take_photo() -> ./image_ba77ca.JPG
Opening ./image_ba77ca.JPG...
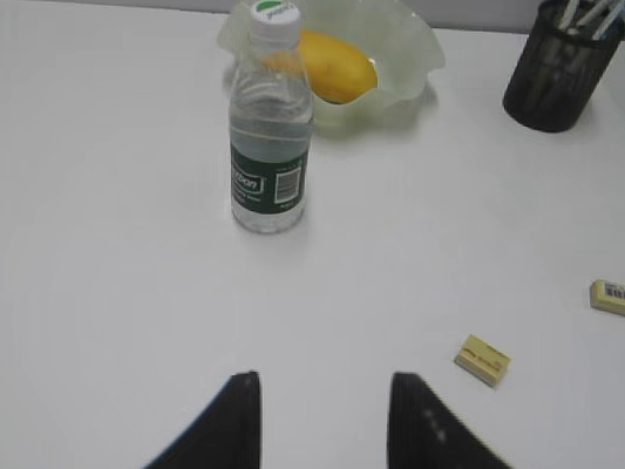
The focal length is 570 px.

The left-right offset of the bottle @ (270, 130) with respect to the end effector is 32 mm to the left.
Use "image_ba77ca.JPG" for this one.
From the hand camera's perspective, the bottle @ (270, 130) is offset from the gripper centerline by 18 mm up.
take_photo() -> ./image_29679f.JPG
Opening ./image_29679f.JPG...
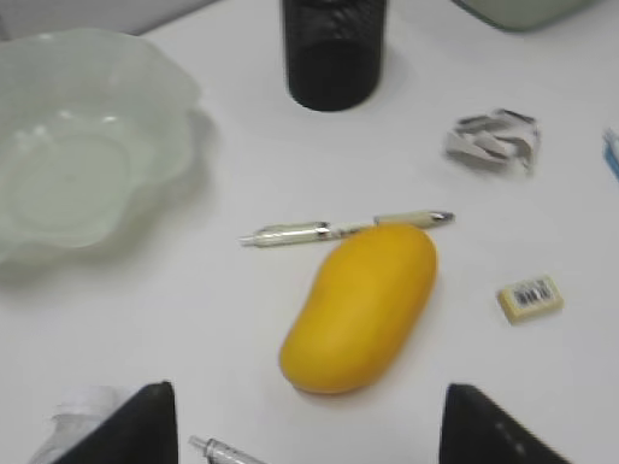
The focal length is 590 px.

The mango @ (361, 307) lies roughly 207 mm from the fingertips.
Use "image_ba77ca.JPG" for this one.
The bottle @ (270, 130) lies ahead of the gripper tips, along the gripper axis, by 288 mm.
